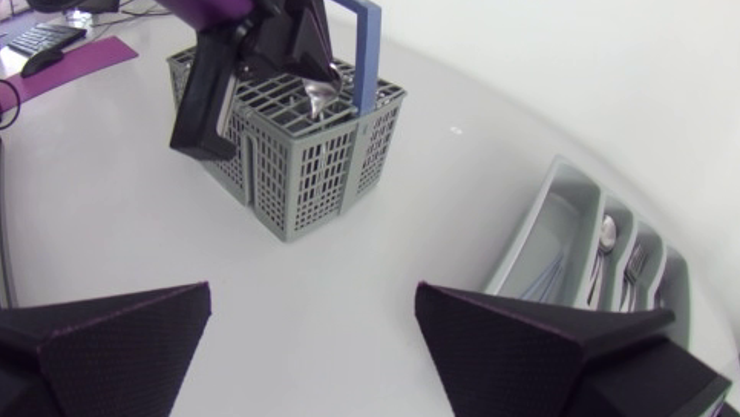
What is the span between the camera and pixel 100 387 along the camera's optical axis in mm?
42

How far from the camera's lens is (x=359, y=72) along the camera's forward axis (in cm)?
24.8

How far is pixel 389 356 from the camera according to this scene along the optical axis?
10.19 inches

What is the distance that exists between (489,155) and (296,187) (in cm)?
34.8

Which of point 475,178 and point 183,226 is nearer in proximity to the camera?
point 183,226

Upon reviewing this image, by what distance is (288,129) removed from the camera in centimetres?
23.7

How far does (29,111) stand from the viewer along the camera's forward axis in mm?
379

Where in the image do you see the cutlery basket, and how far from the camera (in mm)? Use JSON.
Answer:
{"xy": [299, 174], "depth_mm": 260}

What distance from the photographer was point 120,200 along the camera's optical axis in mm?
304

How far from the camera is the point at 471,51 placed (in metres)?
0.72

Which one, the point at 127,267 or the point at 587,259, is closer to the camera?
the point at 127,267

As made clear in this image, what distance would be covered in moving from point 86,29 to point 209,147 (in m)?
1.00

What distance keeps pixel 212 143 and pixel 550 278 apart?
0.36m

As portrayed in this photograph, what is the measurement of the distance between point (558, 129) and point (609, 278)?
41.4 cm

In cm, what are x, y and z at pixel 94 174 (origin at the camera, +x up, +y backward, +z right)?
(4.1, -31.9, -32.5)

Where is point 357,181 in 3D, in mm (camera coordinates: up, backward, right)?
(26, -336, -12)

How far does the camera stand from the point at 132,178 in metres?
0.33

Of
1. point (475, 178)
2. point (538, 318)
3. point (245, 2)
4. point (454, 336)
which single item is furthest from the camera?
point (475, 178)
